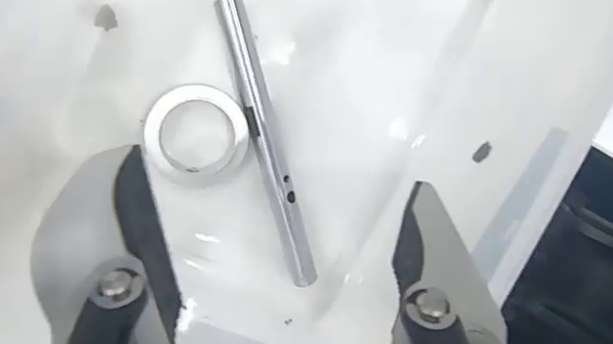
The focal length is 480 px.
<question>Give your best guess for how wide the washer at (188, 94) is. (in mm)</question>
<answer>53 mm</answer>
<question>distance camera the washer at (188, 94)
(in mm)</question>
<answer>238 mm</answer>
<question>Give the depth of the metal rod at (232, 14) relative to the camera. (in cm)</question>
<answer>23.4 cm</answer>
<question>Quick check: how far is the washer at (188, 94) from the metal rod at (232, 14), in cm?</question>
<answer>4.5 cm</answer>
